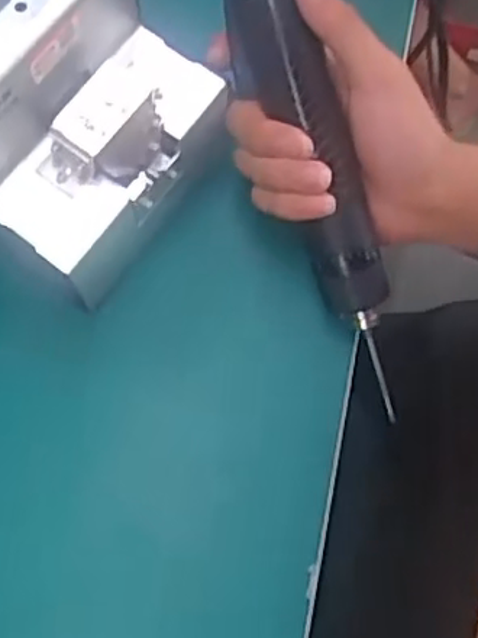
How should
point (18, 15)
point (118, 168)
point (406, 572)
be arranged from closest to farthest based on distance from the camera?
point (18, 15) < point (118, 168) < point (406, 572)

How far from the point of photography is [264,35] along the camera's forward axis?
40.0 centimetres

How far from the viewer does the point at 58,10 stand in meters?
0.34

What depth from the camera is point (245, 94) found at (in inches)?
16.64

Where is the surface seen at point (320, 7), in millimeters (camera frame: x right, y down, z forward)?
(38, -145, 389)

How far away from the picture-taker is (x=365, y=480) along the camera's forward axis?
59.3cm

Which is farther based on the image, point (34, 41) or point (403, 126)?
point (403, 126)

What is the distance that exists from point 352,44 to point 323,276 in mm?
111

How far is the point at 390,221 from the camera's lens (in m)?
0.43

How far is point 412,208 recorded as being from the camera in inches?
16.87

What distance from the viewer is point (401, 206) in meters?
0.43

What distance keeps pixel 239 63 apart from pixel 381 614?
0.36 metres

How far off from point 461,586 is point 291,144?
1.053 feet

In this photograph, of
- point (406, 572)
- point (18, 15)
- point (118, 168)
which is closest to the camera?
point (18, 15)

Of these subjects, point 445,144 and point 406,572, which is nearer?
point 445,144

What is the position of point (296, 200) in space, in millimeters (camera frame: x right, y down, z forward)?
(27, -57, 409)

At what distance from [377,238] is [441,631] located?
0.879 feet

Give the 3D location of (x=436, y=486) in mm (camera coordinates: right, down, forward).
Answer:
(127, 106, 588)

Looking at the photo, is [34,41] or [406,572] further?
[406,572]

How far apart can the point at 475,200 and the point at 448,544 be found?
0.25m

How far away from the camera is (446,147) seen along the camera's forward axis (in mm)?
422

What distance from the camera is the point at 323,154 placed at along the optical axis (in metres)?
0.41

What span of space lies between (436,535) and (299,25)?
13.63 inches
